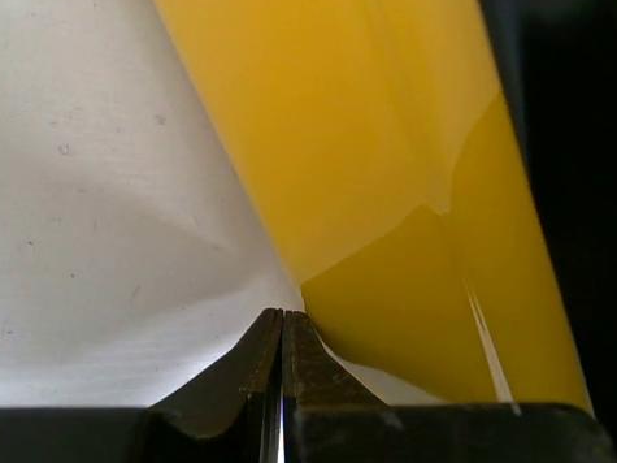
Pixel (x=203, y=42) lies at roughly 12.6 cm from the camera.
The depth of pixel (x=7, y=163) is 11.8 cm.
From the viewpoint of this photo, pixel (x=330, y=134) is 12.2 cm away.
